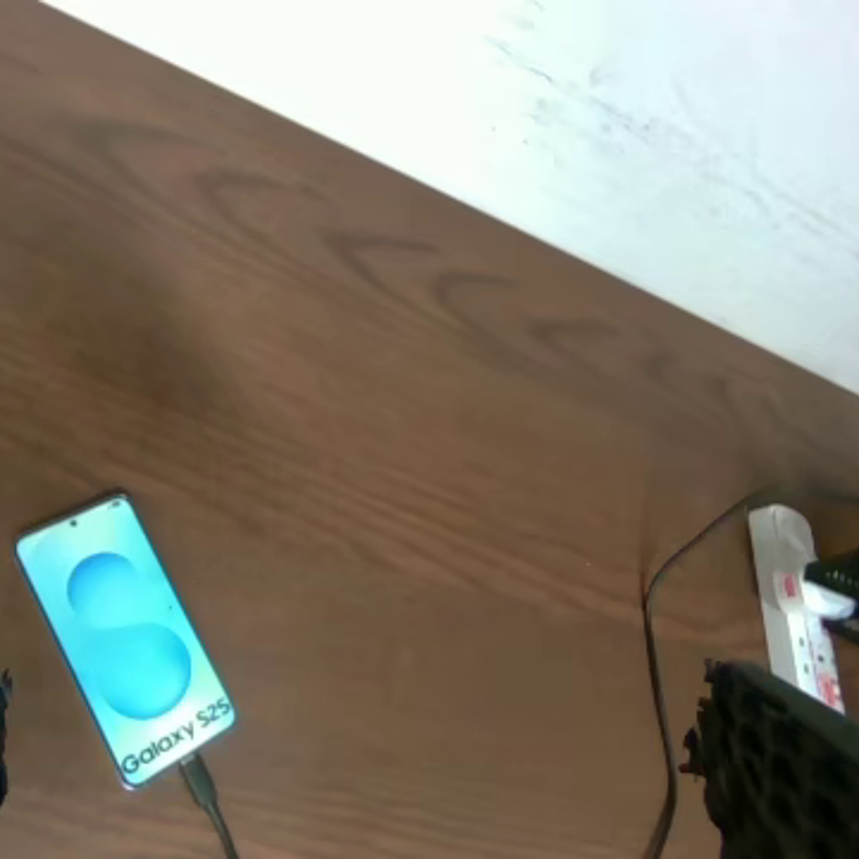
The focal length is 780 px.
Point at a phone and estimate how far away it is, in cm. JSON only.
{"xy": [139, 664], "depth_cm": 42.0}
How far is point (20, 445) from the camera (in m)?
0.44
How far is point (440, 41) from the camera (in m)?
0.56
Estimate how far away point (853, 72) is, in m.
0.56
